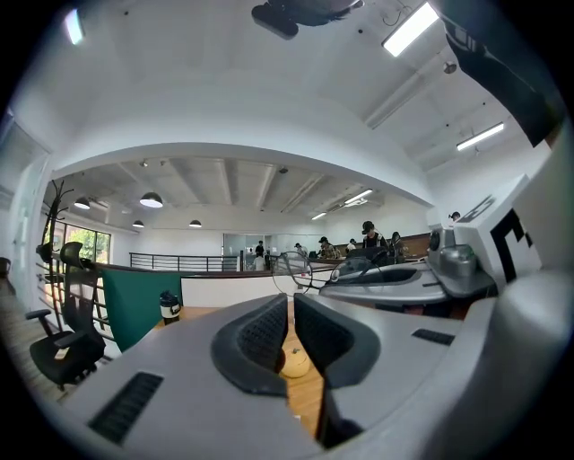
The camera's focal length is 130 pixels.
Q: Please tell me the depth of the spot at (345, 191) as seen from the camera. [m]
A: 4.49
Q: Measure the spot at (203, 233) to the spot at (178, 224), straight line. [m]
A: 1.09
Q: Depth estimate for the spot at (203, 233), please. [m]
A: 4.97
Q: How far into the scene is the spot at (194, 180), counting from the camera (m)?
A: 3.72
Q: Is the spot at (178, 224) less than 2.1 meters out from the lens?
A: No
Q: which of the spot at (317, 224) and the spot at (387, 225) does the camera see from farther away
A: spot at (317, 224)
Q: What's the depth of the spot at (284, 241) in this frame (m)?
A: 5.27
